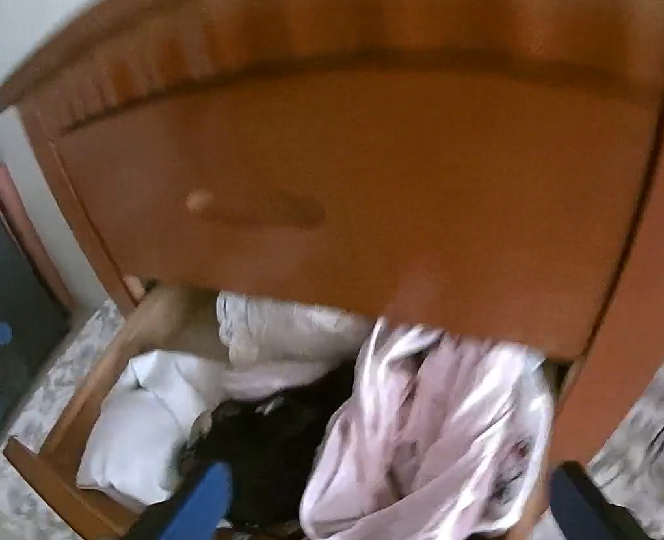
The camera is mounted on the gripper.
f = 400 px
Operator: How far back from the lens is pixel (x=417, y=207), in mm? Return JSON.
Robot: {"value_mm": 176}
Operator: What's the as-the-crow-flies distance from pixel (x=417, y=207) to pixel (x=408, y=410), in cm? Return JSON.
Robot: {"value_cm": 12.6}
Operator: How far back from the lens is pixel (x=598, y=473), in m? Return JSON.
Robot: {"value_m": 0.348}
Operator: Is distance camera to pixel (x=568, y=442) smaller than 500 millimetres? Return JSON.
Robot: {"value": true}
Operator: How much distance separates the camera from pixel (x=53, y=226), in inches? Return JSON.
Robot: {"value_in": 47.2}
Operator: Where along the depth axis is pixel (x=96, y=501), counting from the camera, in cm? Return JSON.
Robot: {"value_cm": 21.5}
